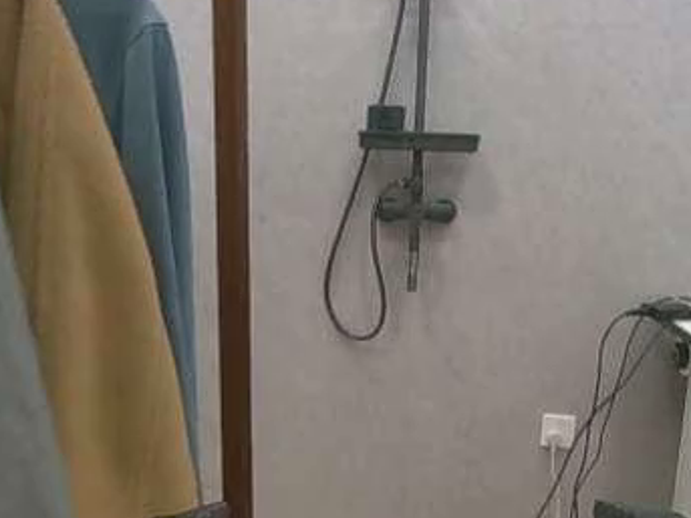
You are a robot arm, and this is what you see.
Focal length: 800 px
Measured from the camera, the surface at (146, 343) is 58.8 cm away.
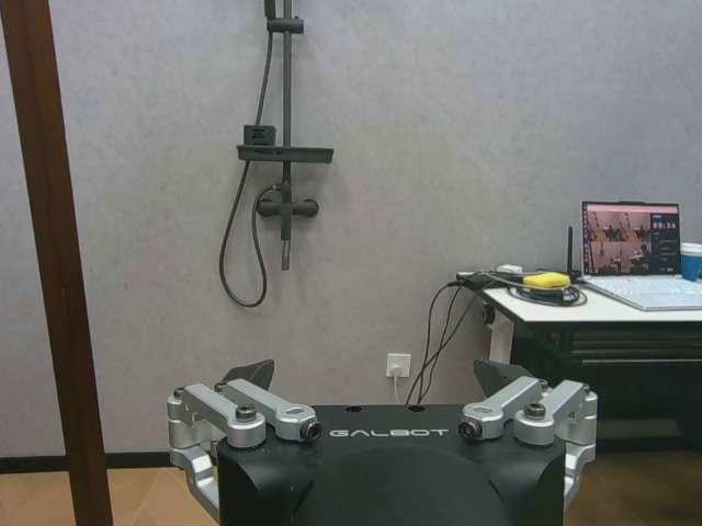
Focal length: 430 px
Measured from the camera, the surface at (522, 180) is 147.0 cm away.
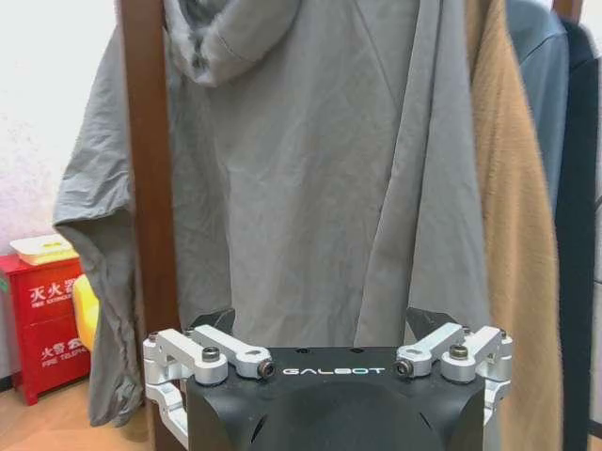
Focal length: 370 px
Measured from the camera, the surface at (21, 423) is 123.0 cm away.
